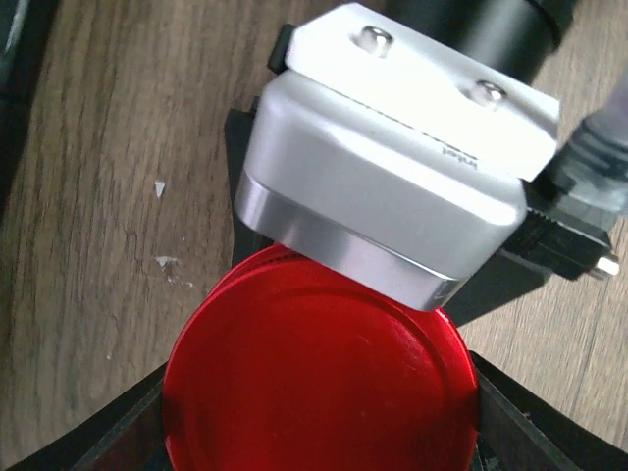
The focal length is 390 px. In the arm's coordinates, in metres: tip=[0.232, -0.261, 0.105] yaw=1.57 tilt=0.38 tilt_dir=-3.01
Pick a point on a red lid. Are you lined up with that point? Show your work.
Red lid: at (299, 370)
Going straight down, the gripper lands at: (320, 379)
Error right in the image ~ -0.003 m
Error up in the image ~ 0.010 m
Image right, in the arm's axes = (cos(yaw), sin(yaw)) = (cos(1.57), sin(1.57)) = (0.001, 1.000)
Image up, in the arm's axes = (-sin(yaw), cos(yaw)) = (-1.000, 0.001)
Move = error right * image right + error up * image up = -0.003 * (0.001, 1.000) + 0.010 * (-1.000, 0.001) = (-0.010, -0.003) m
Goal = tip + move = (0.232, -0.261) + (-0.010, -0.003) = (0.222, -0.264) m
Length of the move = sqrt((-0.010)**2 + (-0.003)**2) = 0.010 m
Lined up (within 0.02 m)? 0.010 < 0.02, so yes
